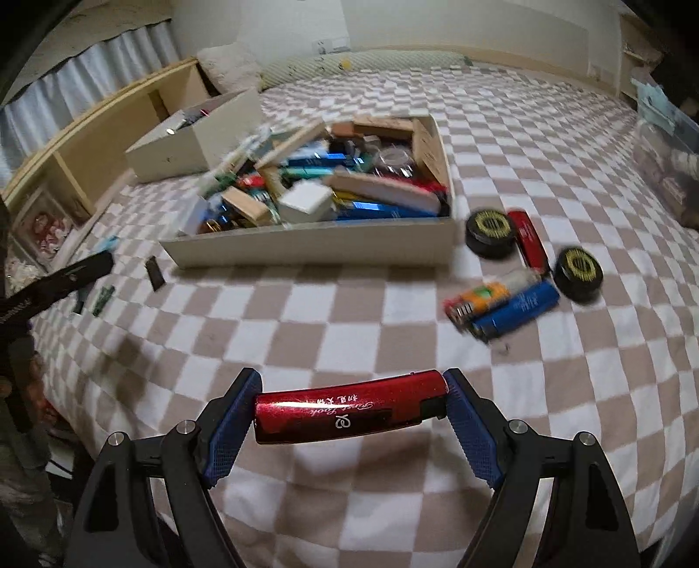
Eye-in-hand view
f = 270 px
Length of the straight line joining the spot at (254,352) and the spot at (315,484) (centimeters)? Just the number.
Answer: 10.6
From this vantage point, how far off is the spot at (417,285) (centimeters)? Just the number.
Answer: 20.5
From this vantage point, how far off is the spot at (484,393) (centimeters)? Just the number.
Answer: 14.3
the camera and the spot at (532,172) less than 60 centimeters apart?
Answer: Yes.
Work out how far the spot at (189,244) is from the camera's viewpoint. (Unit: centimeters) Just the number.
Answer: 23.9
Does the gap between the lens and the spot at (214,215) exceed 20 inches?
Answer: No.
